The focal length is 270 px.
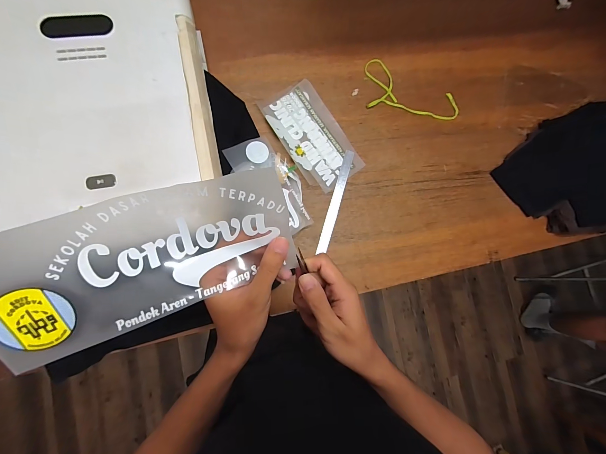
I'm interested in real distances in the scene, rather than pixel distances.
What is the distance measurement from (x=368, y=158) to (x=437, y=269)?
362mm

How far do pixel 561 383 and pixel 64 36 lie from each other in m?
2.65

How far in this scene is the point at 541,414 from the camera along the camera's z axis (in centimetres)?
157.5

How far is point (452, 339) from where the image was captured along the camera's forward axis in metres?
1.57

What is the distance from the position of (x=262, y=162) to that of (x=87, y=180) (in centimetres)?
34.5

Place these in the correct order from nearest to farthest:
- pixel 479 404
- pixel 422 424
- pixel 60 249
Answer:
pixel 60 249, pixel 422 424, pixel 479 404

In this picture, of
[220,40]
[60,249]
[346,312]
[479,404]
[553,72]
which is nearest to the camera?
[60,249]

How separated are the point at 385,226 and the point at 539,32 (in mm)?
856

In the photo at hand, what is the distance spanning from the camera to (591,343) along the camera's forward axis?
57.39 inches

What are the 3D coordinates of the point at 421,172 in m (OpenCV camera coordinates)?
(0.335, -0.155, 0.767)

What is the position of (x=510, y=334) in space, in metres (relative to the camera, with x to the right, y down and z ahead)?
(1.236, 0.645, 1.615)

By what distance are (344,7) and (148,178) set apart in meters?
0.76

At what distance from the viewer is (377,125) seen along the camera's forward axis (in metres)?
0.76

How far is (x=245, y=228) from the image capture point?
23.9 cm

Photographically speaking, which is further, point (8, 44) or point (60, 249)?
point (8, 44)

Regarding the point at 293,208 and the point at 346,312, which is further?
the point at 293,208

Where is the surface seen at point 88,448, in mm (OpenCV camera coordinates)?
(-977, 1009, 1230)

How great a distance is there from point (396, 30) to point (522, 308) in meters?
1.71

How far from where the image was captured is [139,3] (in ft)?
1.71

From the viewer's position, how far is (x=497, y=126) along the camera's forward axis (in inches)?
32.64

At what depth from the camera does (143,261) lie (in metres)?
0.23

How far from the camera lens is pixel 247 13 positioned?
753 mm

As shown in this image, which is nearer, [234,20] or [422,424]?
[422,424]
